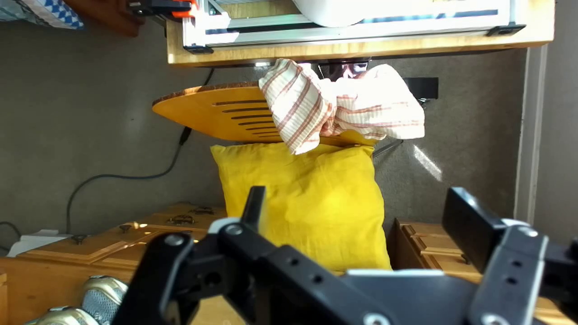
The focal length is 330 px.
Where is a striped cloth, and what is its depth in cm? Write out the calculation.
Pixel: (366, 104)
Edge pixels: (270, 109), (408, 90)
Span in pixels = √((408 - 270)² + (109 - 90)²) = 139 px
Real span ≈ 22.1 cm
Distance = focal length × real span / span in pixels = 330 × 22.1 / 139 = 52.5 cm
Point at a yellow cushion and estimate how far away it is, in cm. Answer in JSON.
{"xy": [323, 218], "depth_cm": 76.5}
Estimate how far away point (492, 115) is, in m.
1.196
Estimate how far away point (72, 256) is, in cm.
67.9
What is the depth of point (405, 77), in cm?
119.3
